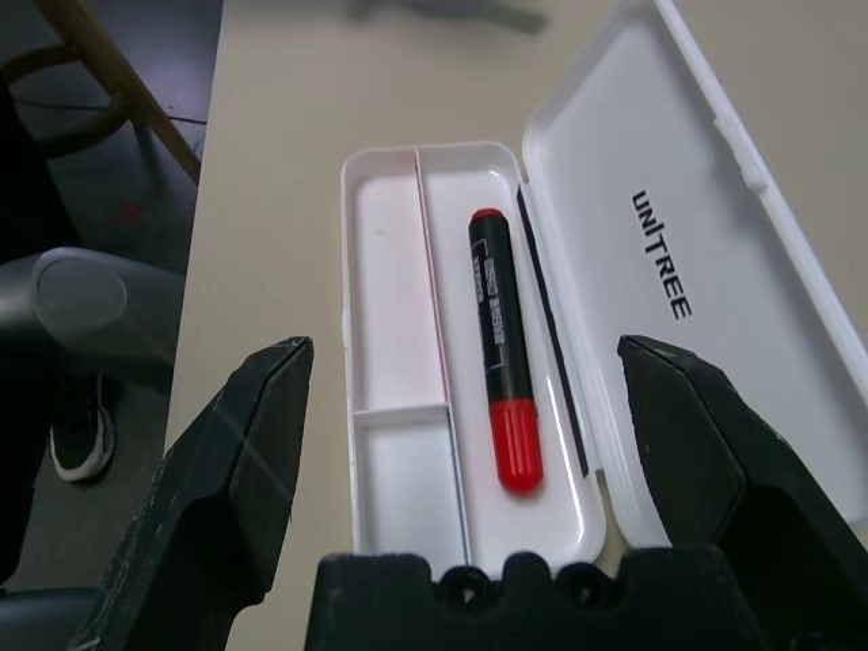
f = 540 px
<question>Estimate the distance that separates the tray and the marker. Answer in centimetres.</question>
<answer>6.8 centimeters</answer>
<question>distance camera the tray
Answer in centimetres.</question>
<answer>24.2 centimeters</answer>
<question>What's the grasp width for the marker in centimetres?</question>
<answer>1.6 centimeters</answer>
